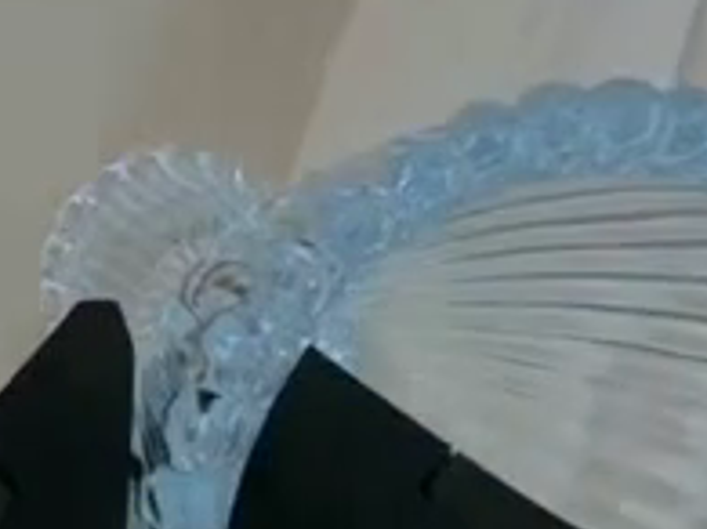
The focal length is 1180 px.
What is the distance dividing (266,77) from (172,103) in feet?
0.08

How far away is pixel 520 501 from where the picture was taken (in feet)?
0.24

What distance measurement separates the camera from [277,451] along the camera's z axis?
81mm

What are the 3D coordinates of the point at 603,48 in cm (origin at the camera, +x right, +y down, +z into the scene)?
(6.3, -5.7, 32.7)

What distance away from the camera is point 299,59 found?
0.28 meters

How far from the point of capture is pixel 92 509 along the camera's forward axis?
0.218 feet

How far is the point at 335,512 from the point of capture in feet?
0.23

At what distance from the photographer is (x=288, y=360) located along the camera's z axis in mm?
93

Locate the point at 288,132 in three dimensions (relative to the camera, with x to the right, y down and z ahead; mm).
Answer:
(-16, -32, 284)

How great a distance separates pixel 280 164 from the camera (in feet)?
0.93

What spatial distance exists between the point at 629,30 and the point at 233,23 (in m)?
0.11

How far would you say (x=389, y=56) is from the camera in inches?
11.66

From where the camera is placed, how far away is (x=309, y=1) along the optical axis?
284mm

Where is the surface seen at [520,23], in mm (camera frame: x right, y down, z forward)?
(41, -62, 314)
